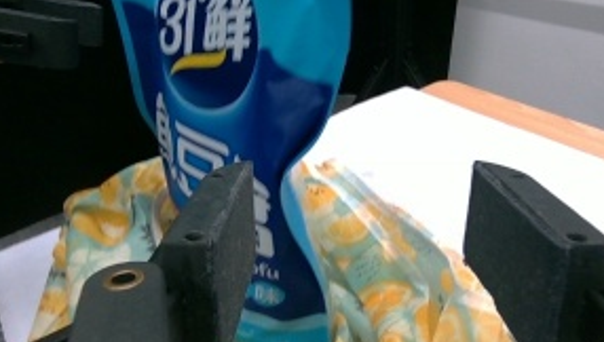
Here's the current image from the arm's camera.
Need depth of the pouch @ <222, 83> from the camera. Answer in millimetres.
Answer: 188
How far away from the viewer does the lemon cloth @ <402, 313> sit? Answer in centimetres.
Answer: 23.1
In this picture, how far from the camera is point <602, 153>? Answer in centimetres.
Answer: 46.5
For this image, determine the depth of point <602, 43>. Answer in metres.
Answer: 1.288
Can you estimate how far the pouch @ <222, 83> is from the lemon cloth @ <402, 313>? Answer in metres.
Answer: 0.143
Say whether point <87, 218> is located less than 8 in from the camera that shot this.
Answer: No
